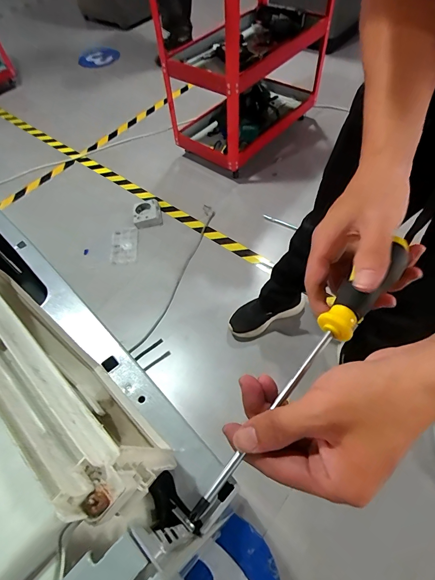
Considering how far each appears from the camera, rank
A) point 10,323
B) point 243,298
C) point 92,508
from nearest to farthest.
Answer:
point 92,508 → point 10,323 → point 243,298

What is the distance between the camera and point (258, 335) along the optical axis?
1.015 metres

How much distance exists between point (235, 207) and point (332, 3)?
0.838 m

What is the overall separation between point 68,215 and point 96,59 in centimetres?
144.4

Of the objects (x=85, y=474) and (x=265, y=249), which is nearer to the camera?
(x=85, y=474)

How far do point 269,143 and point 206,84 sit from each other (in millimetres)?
382

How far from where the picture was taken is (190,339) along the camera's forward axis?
104.0 cm

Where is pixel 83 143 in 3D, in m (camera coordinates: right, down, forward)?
(-1.033, -1.130, 2.489)

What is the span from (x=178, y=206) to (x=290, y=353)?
2.494 ft

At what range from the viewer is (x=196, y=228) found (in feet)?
4.122

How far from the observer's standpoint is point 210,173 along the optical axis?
58.04 inches

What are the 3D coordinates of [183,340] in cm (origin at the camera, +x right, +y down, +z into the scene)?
(-10.8, 16.2, 103.4)

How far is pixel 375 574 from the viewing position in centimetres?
72.5

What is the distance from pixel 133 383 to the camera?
23.6 centimetres

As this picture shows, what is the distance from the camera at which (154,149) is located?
5.210 ft

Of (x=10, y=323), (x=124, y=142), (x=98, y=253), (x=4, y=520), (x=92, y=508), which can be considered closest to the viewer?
(x=92, y=508)

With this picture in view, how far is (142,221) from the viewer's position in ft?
4.206

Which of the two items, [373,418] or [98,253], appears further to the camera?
[98,253]

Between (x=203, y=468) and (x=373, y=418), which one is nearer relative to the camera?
(x=373, y=418)

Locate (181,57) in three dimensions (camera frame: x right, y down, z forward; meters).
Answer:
(-0.140, -0.891, 1.236)

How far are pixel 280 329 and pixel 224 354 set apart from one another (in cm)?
19.4

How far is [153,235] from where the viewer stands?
1.270 metres

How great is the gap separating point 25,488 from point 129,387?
402mm
